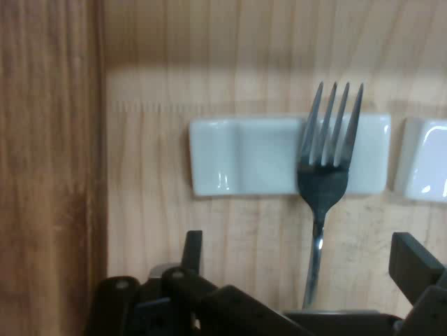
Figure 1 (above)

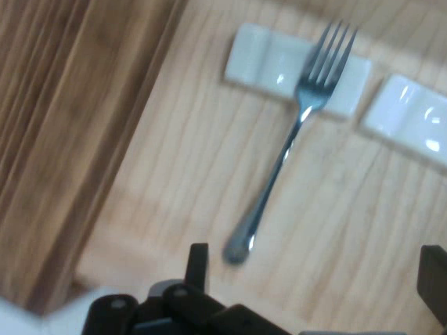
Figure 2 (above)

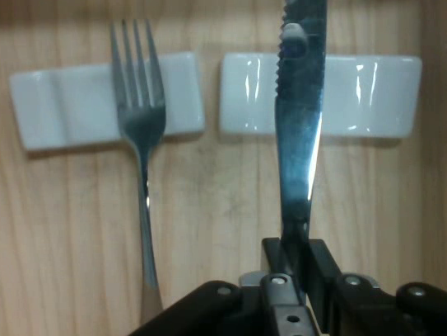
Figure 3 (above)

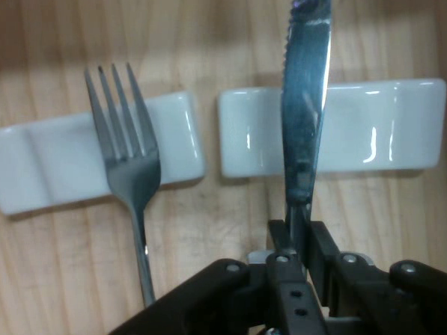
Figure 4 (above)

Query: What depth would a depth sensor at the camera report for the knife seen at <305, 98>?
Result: 6.7 inches
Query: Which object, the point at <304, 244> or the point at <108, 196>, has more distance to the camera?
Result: the point at <108, 196>
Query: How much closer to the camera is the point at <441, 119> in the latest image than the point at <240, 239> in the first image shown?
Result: 1.5 inches
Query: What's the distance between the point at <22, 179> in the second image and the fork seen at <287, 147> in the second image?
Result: 7.6 inches
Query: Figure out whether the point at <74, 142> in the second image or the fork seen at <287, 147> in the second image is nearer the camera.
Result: the point at <74, 142> in the second image
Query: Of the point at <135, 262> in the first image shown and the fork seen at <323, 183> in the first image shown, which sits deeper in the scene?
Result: the point at <135, 262> in the first image shown
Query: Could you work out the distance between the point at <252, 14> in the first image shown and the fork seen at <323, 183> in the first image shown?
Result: 4.1 inches
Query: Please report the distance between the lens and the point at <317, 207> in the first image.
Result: 9.2 inches
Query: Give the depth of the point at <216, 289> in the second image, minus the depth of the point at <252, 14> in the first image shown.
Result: 6.1 inches
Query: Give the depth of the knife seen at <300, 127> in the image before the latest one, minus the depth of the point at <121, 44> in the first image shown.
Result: -3.1 inches
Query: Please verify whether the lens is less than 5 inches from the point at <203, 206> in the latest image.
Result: no
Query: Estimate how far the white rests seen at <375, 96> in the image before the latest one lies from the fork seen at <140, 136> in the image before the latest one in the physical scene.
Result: 5.3 inches
